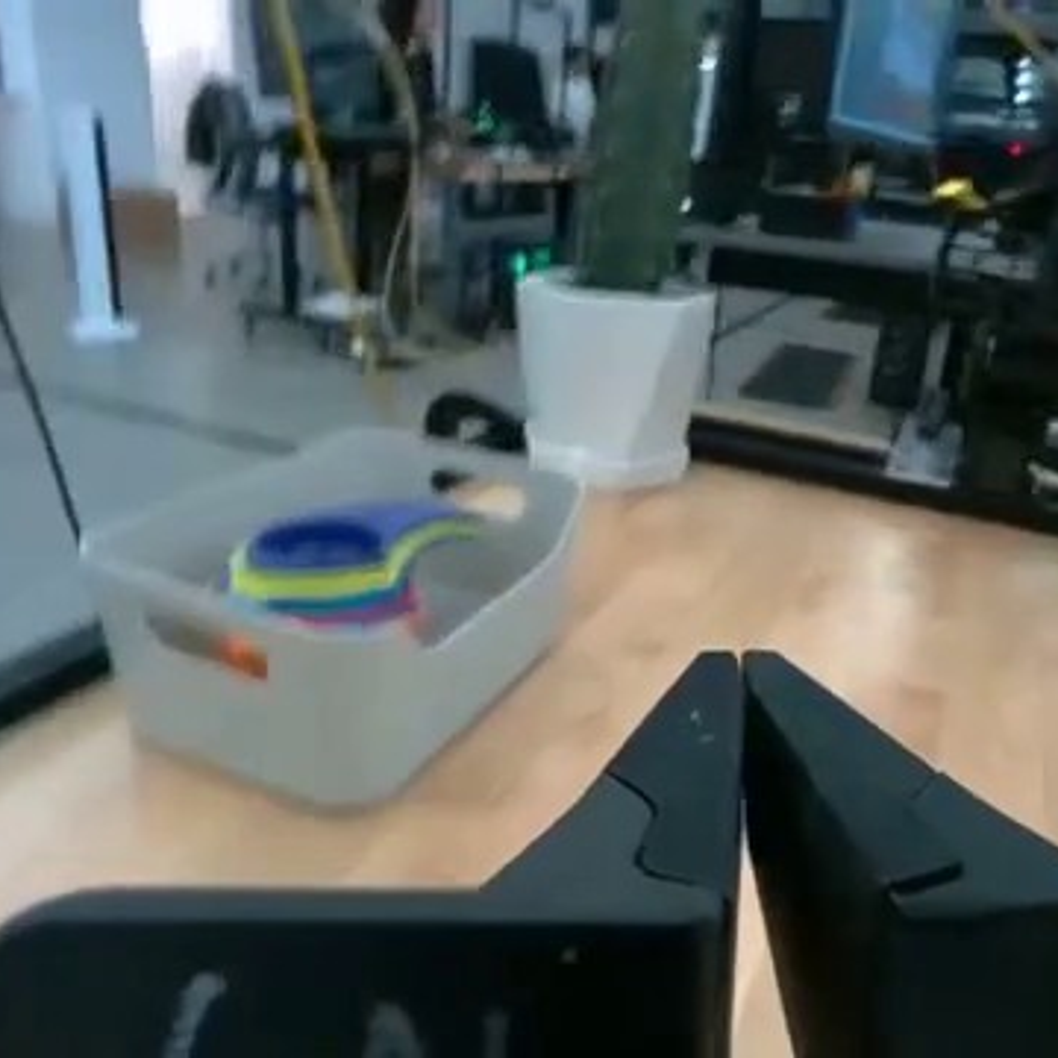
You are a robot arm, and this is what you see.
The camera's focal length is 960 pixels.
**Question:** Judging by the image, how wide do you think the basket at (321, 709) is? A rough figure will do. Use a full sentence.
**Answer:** The basket at (321, 709) is approximately 204 millimetres in width.

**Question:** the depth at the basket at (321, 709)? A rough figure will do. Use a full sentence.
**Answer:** The image puts the basket at (321, 709) at a depth of 327 millimetres.

